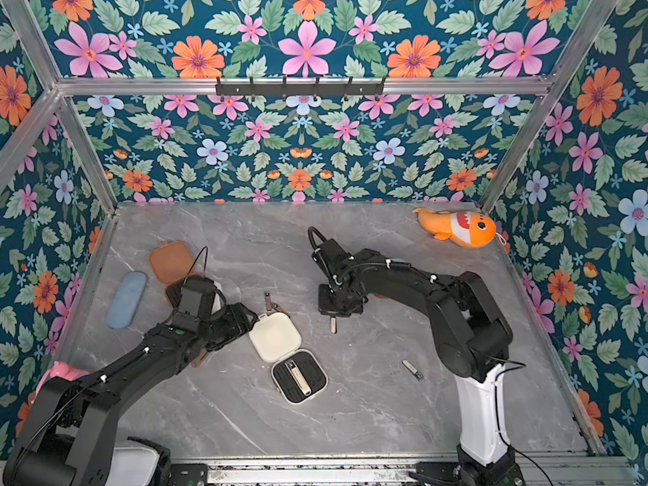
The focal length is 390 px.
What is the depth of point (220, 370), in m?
0.905
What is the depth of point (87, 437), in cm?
42.8
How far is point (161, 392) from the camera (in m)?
0.867
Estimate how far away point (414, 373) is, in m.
0.887
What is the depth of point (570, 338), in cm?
93.7
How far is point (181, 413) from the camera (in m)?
0.846
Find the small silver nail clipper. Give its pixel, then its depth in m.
(415, 372), 0.887 m
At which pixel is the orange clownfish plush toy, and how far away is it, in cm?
(465, 228), 106.1 cm
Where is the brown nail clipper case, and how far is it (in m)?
(170, 262), 1.072 m
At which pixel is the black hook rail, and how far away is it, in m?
(250, 88), 0.940 m
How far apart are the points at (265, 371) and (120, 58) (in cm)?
79.3
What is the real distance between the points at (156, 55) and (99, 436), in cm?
79.9
